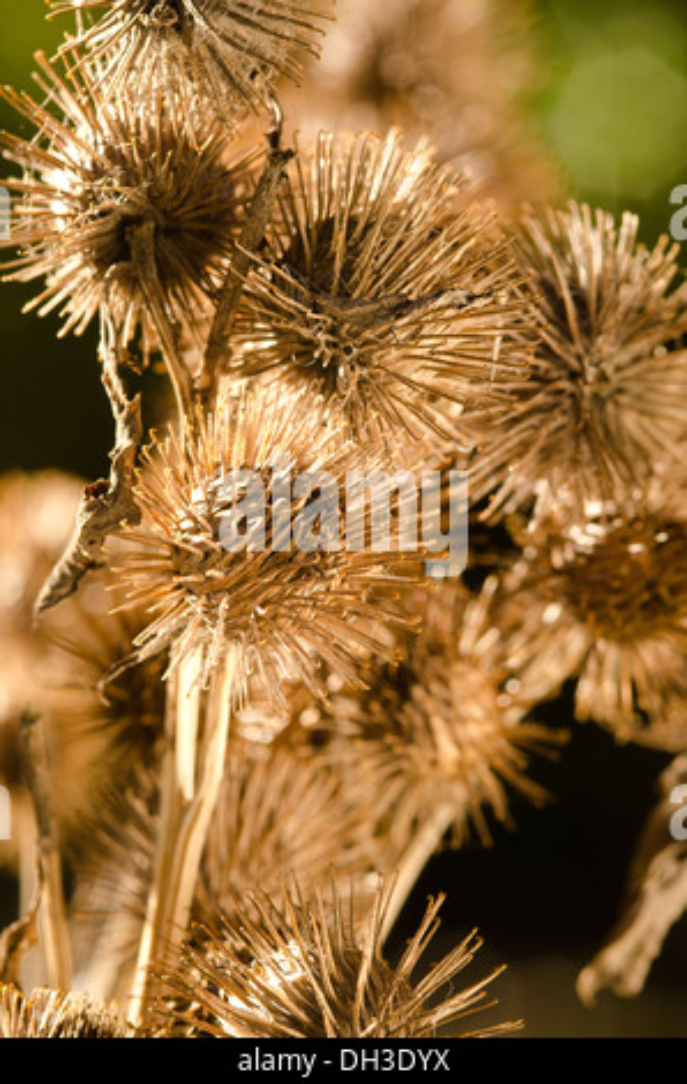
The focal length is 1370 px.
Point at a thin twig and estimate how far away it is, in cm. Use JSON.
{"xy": [183, 819], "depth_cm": 14.0}
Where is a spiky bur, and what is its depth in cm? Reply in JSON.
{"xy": [316, 974], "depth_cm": 12.4}
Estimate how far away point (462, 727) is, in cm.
15.9
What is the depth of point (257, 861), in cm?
15.9
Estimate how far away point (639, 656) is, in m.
0.161
